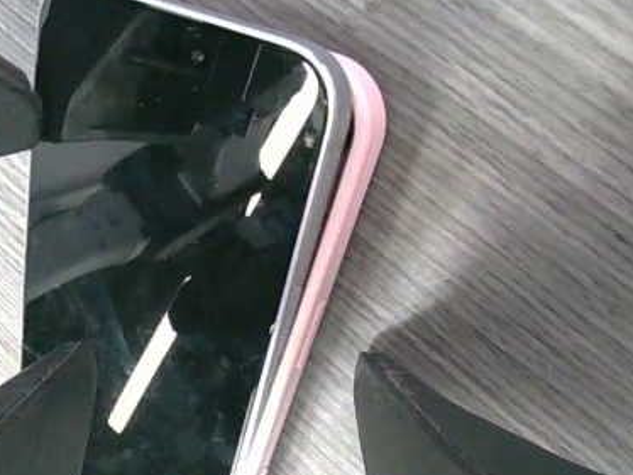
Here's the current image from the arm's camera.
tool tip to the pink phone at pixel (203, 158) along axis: 2.2 centimetres
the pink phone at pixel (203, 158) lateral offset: Left 0.3 centimetres
